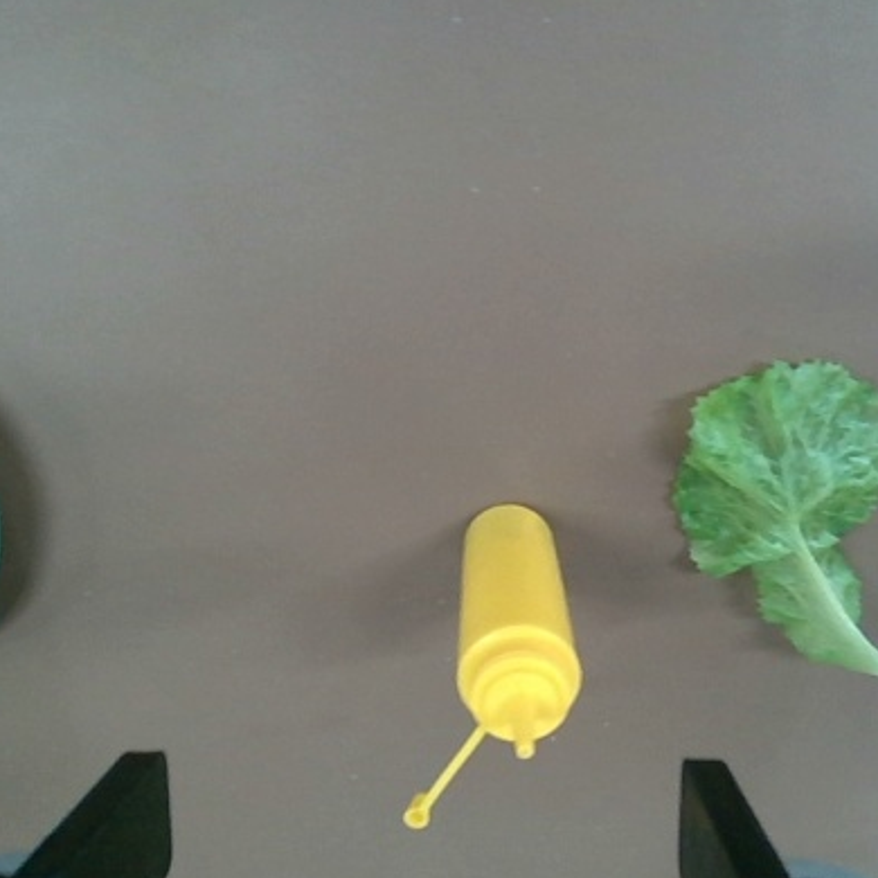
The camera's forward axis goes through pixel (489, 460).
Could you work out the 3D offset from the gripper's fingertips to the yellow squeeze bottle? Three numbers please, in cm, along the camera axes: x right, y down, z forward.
(2.3, 2.1, 16.4)
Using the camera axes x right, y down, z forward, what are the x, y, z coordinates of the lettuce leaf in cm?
(15.0, 0.3, 43.9)
